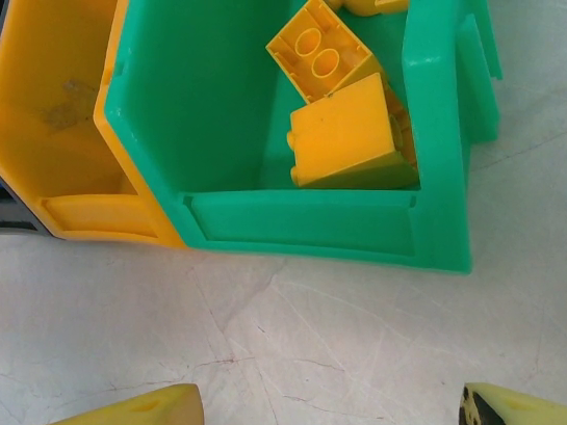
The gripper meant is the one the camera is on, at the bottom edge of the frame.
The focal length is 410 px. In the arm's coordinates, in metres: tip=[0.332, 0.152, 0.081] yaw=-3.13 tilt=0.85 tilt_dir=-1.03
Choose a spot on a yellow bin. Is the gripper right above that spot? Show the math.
Yellow bin: at (54, 160)
Spot straight below the gripper: (423, 384)
Gap right in the picture ≈ -0.193 m
Gap up in the picture ≈ 0.121 m
Picture right, in the arm's axes = (cos(yaw), sin(yaw)) = (cos(-3.13), sin(-3.13)) = (-1.000, -0.012)
Picture up, in the arm's axes = (-sin(yaw), cos(yaw)) = (0.012, -1.000)
Move = gap right · picture right + gap up · picture up = -0.193 · (-1.000, -0.012) + 0.121 · (0.012, -1.000) = (0.194, -0.119) m
Target = tip + move = (0.332, 0.152) + (0.194, -0.119) = (0.526, 0.033) m
Distance to move = √(0.194² + (-0.119)²) = 0.228 m
Lined up (within 0.02 m)? 0.228 ≥ 0.02, so no
